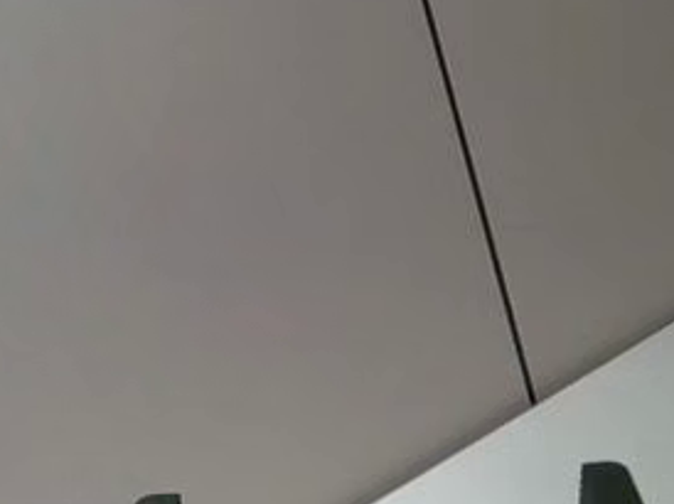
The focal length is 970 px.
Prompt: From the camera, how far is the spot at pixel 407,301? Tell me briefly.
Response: The spot at pixel 407,301 sits 0.556 metres from the camera.

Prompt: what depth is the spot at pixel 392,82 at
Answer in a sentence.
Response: The spot at pixel 392,82 has a depth from the camera of 0.524 metres.

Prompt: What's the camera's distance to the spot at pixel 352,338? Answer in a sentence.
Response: The camera sees the spot at pixel 352,338 at a depth of 0.544 metres.

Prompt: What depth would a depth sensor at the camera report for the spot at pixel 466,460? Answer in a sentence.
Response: Relative to the camera, the spot at pixel 466,460 sits at a depth of 0.566 metres.

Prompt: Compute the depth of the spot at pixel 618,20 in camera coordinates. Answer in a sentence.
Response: The estimated depth of the spot at pixel 618,20 from the camera is 0.584 metres.

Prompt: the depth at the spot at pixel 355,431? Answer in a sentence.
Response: The z-distance from the camera to the spot at pixel 355,431 is 0.557 metres.

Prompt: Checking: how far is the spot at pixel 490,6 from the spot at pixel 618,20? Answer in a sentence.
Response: In the real scene, the spot at pixel 490,6 and the spot at pixel 618,20 are separated by 0.095 metres, point to point.

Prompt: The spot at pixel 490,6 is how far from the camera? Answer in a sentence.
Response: Judging by eye, the spot at pixel 490,6 is 0.542 metres from the camera.

